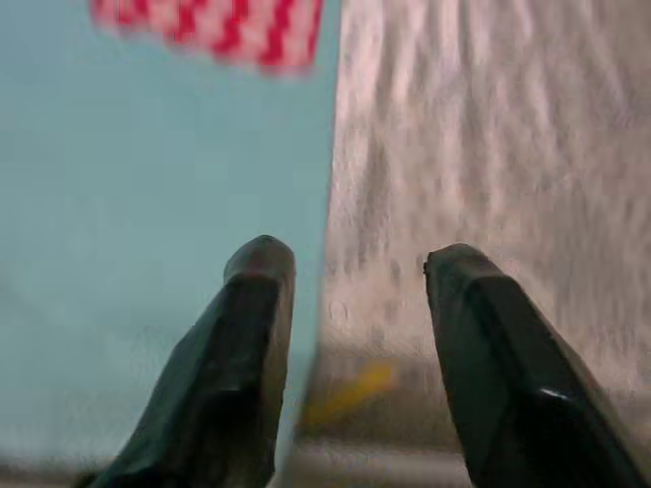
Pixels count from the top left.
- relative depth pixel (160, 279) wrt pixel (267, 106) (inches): -2.4
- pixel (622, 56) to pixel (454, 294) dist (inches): 15.3
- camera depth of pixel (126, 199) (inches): 6.8
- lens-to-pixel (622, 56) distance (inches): 13.8
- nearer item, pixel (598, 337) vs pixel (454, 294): pixel (454, 294)
